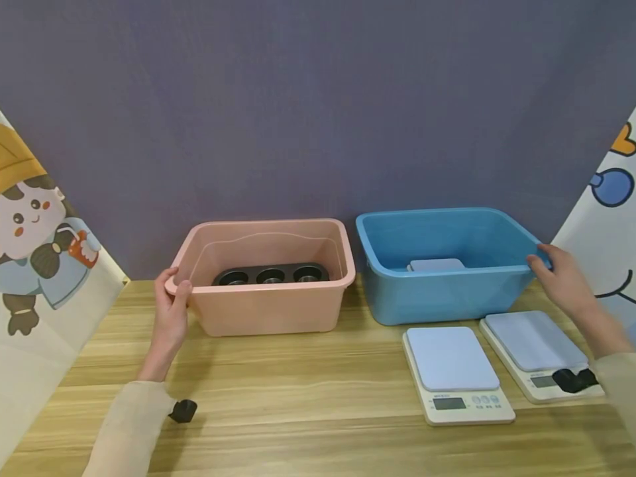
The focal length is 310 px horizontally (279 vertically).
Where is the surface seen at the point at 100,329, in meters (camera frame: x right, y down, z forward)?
(-0.440, 0.205, 0.626)

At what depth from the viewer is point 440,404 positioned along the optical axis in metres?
0.486

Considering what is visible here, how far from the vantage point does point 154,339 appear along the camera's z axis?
1.521 ft

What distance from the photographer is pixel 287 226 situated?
649mm

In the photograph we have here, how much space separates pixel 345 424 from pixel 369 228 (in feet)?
1.311

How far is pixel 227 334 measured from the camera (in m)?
0.603

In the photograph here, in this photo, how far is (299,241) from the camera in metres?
0.682

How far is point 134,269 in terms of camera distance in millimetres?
712

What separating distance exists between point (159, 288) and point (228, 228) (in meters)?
0.194

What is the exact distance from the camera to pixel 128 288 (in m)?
0.737

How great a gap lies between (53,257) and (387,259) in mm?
658

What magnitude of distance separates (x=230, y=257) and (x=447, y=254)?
0.518 m

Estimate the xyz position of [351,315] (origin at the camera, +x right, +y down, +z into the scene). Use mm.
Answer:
(72, 184, 668)

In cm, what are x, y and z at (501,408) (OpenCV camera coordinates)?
(28.3, 29.2, 47.8)

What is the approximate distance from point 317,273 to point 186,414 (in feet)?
1.236

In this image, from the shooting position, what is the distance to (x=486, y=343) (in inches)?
23.64

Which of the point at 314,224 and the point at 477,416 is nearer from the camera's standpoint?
the point at 477,416

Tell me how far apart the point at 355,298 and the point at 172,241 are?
42.7 centimetres

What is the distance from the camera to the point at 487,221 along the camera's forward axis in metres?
0.690

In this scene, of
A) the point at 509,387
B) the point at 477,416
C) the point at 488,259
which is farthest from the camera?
the point at 488,259

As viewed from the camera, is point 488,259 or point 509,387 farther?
point 488,259

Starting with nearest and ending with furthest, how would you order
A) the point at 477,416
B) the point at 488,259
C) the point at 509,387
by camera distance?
the point at 477,416, the point at 509,387, the point at 488,259

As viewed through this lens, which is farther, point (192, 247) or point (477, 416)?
point (192, 247)
